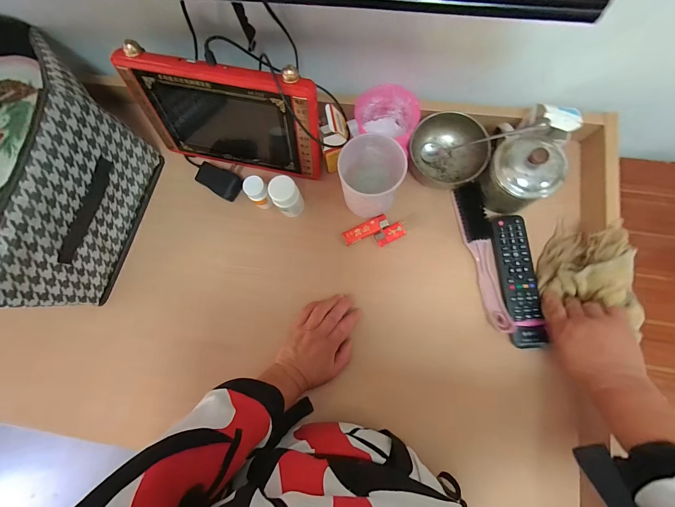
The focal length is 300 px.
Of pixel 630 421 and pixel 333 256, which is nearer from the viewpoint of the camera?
pixel 630 421

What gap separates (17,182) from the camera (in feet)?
1.176

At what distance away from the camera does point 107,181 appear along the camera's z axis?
0.458 metres

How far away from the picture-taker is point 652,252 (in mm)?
554

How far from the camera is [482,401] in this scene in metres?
0.433

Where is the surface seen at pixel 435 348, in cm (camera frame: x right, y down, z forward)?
(15.0, 14.6, 46.4)

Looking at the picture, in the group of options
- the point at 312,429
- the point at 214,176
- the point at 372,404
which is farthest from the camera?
the point at 214,176

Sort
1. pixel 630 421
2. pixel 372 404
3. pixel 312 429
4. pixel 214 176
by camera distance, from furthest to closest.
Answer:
pixel 214 176 > pixel 372 404 > pixel 312 429 > pixel 630 421

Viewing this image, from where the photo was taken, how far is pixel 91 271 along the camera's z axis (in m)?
0.460

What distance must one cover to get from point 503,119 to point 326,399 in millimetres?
513

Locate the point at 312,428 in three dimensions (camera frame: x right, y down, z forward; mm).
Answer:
(-33, 233, 403)

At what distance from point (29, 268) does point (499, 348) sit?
64.0 centimetres

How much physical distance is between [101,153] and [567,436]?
30.73 inches

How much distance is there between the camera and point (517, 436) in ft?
1.397

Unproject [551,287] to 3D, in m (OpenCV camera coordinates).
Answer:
(0.313, 0.050, 0.442)

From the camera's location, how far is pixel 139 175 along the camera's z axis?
20.00 inches

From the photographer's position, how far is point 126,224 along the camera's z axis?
50.9 centimetres

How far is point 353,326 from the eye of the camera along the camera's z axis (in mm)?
460

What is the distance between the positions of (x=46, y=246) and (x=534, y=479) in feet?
2.376

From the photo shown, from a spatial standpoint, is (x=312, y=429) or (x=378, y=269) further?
(x=378, y=269)

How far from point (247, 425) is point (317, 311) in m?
0.172

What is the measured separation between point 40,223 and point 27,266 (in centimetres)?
5.5
